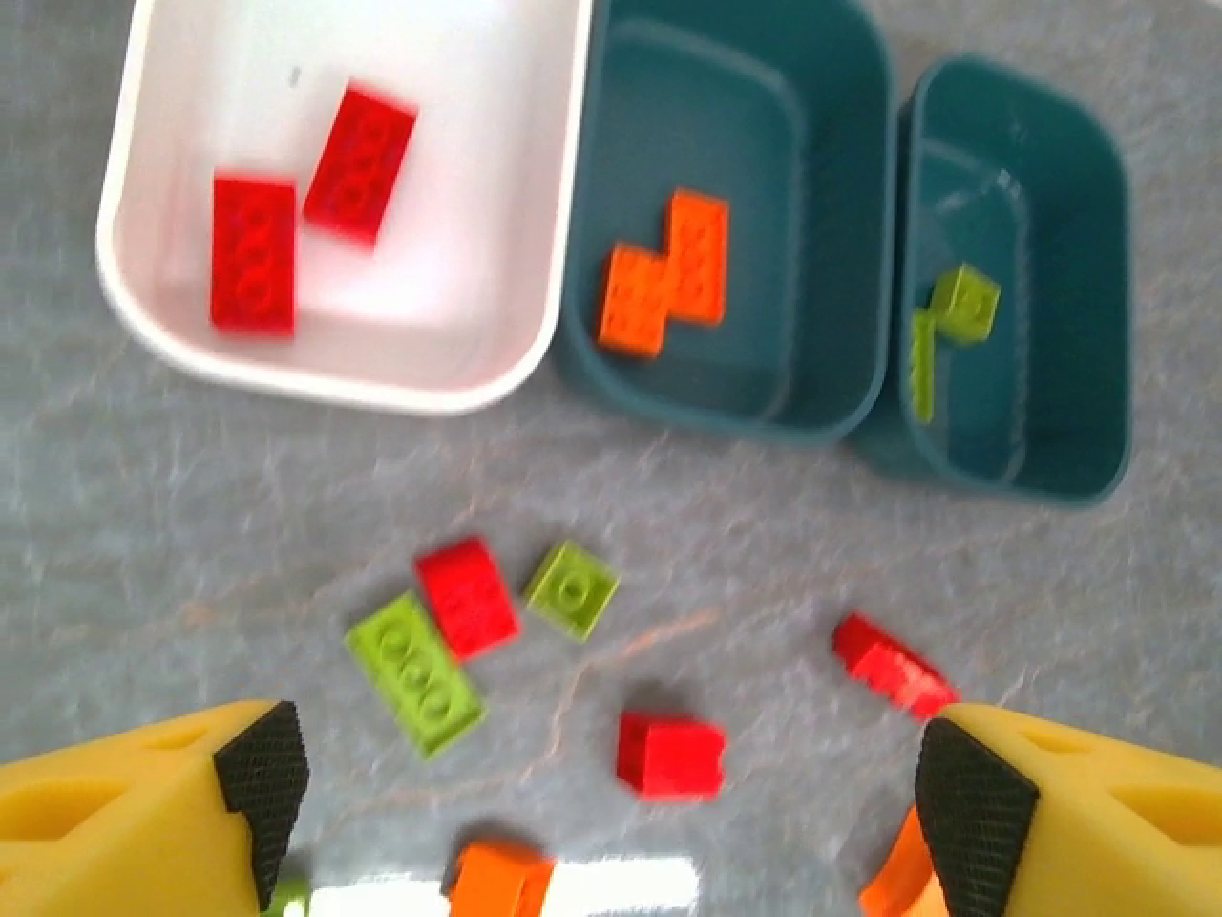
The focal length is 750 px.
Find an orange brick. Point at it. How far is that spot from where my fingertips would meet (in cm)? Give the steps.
Where the fingertips would meet: pixel (611, 738), depth ≈ 9.4 cm
Orange brick: pixel (697, 224), depth ≈ 39.1 cm
Ahead = object depth - fingertip depth = 39.1 - 9.4 = 29.7 cm
Right of the fingertips ≈ 4.9 cm
Down from the fingertips ≈ -15.8 cm
Straight-line distance = sqrt(ahead^2 + right^2 + down^2) = sqrt(29.7^2 + 4.9^2 + (-15.8)^2) = 34.0 cm
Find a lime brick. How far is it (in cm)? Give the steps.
Location: (405, 658)
Opposite edges: (377, 614), (456, 737)
Size in the image = sqrt((456 - 377)^2 + (737 - 614)^2) = 146 px
True size ≈ 6.4 cm
Distance from the camera = focal length * true size / size in the image = 750 * 6.4 / 146 = 32.9 cm
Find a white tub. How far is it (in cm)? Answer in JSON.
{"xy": [434, 323], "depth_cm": 34.8}
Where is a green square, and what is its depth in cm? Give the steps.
Location: (569, 591)
Opposite edges: (550, 622), (594, 557)
Size in the image = sqrt((594 - 550)^2 + (622 - 557)^2) = 78 px
True size ≈ 3.5 cm
Distance from the camera = focal length * true size / size in the image = 750 * 3.5 / 78 = 33.7 cm
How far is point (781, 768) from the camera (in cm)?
38.9
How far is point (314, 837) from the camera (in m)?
0.31
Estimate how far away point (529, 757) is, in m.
0.34
